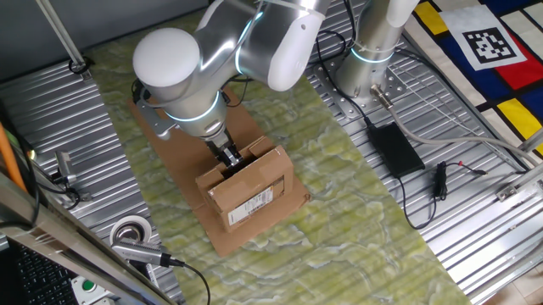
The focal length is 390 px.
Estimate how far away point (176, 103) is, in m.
0.590
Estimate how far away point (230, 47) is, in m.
0.569
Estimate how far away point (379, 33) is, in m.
0.985
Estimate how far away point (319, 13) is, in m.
0.564
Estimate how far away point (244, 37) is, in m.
0.568
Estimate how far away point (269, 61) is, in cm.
55.9
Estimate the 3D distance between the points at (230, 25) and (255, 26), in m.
0.037
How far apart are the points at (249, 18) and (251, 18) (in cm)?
0.4
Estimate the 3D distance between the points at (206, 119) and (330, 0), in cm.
27.2
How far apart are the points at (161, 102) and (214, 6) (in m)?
0.165
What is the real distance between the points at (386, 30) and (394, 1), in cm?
10.5
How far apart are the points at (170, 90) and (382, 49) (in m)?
0.675
